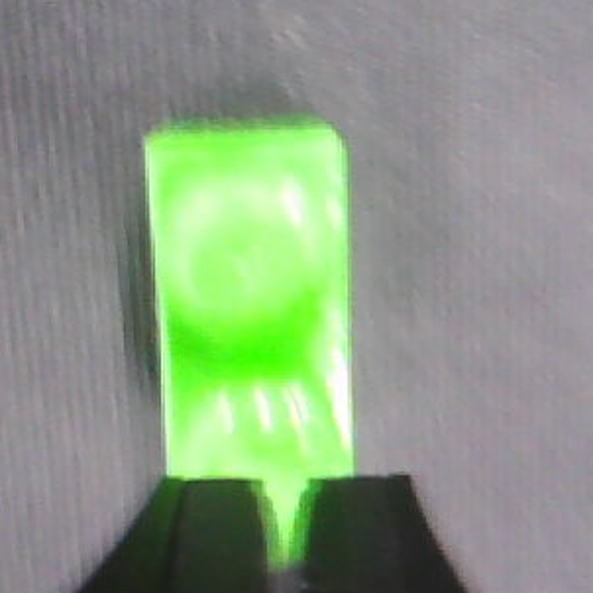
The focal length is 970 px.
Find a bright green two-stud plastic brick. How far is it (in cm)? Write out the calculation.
Position in the image: (248, 195)
Opposite edges: (161, 344), (347, 339)
Span in the image = √((347 - 161)² + (344 - 339)²) = 186 px
True span ≈ 3.0 cm
Depth = focal length × true span / span in the image = 970 × 3.0 / 186 = 15.6 cm
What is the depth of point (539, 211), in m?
0.183
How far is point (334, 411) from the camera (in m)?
0.154
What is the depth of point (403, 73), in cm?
17.7
